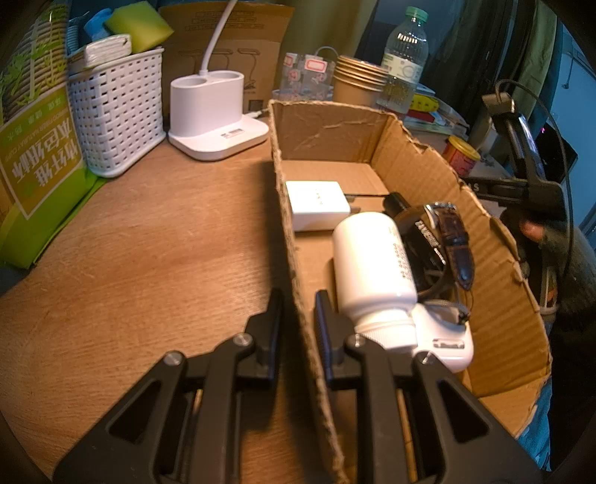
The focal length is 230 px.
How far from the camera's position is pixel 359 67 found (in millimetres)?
212

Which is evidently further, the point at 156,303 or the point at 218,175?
the point at 218,175

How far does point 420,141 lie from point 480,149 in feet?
0.777

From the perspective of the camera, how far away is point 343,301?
0.106 meters

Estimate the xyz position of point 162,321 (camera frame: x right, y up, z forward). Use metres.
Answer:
(-0.075, -0.046, 0.108)

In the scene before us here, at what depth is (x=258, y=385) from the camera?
0.067 m

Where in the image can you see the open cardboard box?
(328, 123)

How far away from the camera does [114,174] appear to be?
0.529 feet

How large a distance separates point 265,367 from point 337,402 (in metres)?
0.058

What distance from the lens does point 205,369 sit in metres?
0.066

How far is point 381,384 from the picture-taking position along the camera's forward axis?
0.055 meters

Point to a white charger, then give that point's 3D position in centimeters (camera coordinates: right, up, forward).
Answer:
(317, 205), at (1.4, 2.4, 15.0)

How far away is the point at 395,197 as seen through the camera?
0.179 meters

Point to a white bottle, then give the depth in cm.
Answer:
(373, 261), 10.6 cm

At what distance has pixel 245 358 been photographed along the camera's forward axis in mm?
73

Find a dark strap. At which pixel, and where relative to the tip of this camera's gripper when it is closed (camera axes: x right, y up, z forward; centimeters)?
(451, 235), offset (7.8, 3.8, -3.5)

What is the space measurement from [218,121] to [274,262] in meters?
0.179

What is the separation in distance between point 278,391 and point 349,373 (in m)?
0.053

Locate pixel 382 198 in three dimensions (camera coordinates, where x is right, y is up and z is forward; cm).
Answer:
(8.3, 4.0, 20.3)

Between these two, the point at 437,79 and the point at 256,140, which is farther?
the point at 437,79

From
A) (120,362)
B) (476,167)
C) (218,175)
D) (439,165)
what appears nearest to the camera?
(120,362)

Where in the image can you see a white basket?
(116, 119)
